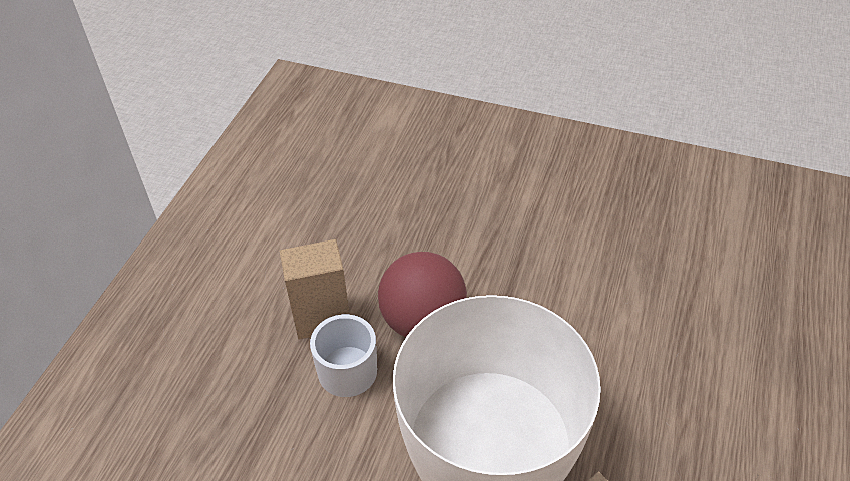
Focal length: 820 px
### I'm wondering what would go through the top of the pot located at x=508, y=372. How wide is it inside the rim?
around 0.125 meters

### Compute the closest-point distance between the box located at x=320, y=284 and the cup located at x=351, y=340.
around 0.014 meters

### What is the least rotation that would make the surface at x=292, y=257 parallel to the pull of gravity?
around 90 degrees

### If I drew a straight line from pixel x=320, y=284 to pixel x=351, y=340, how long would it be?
around 0.055 meters

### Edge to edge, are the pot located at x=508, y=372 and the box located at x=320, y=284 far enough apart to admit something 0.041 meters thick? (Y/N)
Y

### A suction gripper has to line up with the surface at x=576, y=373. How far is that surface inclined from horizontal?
around 85 degrees

